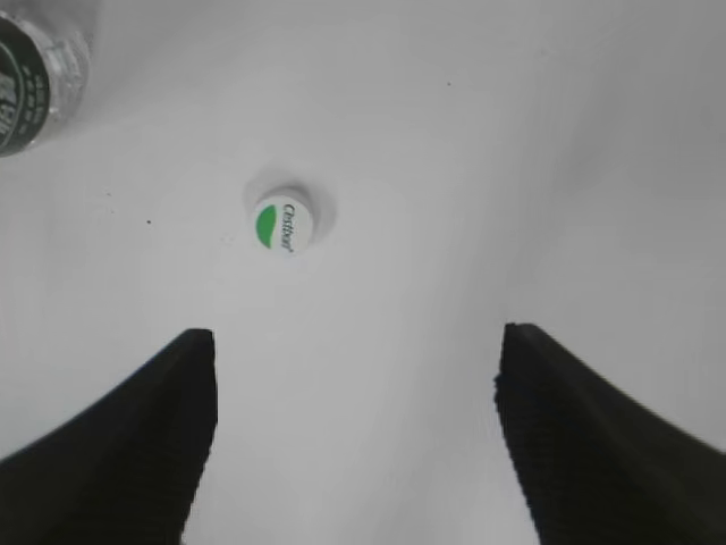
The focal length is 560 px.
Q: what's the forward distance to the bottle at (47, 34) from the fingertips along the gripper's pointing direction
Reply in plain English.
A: Along the gripper's pointing direction, the bottle at (47, 34) lies ahead of the fingertips by 15.5cm.
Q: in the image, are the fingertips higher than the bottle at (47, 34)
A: No.
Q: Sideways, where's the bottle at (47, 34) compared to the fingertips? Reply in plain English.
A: The left-right offset of the bottle at (47, 34) with respect to the end effector is 12.8cm to the left.
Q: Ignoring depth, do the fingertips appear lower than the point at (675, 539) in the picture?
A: No.
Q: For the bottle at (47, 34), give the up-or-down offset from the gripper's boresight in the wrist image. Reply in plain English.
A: In the eye-in-hand camera, the up/down gap between the gripper's aim and the bottle at (47, 34) is 5.9cm up.
